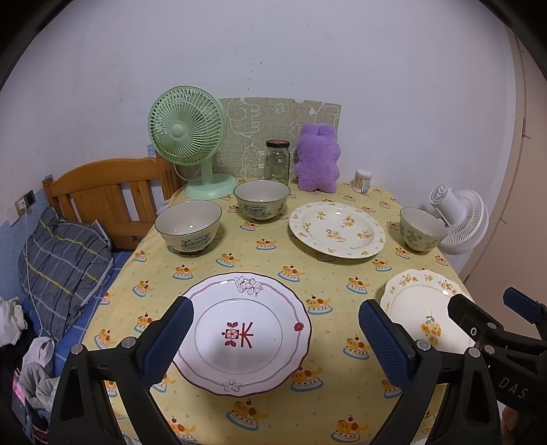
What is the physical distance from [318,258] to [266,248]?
0.330 ft

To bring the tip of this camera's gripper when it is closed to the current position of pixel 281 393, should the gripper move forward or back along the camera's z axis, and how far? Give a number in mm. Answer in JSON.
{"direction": "forward", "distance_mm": 59}

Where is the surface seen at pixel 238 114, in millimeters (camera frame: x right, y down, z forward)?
(-121, -400, 582)

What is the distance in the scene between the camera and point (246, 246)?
402mm

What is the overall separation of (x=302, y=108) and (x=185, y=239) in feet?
1.77

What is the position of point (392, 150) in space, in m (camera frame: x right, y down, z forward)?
(0.430, -0.325, 0.640)

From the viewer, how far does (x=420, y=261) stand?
37.8 cm

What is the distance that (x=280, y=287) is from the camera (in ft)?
0.93

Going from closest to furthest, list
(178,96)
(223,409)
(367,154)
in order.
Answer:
(223,409) < (178,96) < (367,154)

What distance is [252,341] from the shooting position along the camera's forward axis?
0.24 meters

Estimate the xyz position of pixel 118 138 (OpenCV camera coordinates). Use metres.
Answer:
(-0.612, -0.390, 0.577)

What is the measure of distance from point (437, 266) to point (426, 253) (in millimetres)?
47

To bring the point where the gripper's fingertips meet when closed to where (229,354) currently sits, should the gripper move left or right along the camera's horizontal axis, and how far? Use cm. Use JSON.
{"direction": "left", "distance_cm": 5.6}

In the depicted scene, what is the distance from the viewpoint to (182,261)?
35.9 cm

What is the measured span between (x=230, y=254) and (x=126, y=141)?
666 millimetres

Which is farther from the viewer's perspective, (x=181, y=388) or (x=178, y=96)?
(x=178, y=96)

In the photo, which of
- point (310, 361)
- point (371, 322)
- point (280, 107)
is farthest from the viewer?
point (280, 107)

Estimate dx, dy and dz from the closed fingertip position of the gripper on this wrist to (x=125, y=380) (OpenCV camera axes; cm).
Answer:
(-5.0, 1.2, -8.7)

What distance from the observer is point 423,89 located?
47.8 cm

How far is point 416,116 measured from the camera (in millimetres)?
549

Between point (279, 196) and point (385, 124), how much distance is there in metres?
0.49

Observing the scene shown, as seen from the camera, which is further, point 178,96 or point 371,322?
point 178,96

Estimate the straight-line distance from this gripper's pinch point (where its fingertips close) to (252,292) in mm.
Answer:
168

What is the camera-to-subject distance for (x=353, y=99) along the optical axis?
1.787 ft

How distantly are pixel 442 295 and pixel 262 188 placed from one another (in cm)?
45.7

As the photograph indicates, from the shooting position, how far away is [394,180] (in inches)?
27.80

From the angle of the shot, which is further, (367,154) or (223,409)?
(367,154)
